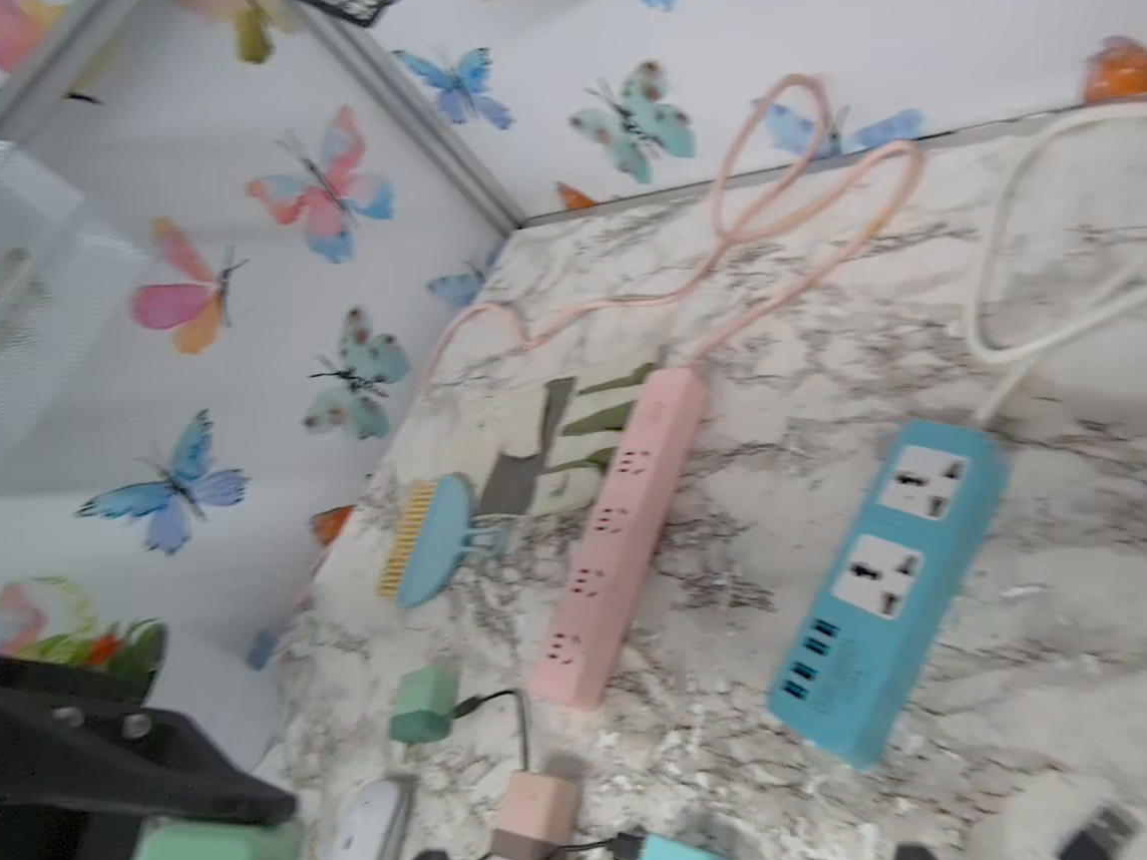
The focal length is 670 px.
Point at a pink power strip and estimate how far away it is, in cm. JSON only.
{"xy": [662, 426], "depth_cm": 46.0}
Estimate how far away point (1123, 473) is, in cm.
30.6
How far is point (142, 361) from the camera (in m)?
0.650
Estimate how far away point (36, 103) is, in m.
0.542
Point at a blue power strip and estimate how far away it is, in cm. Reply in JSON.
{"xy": [856, 656], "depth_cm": 30.7}
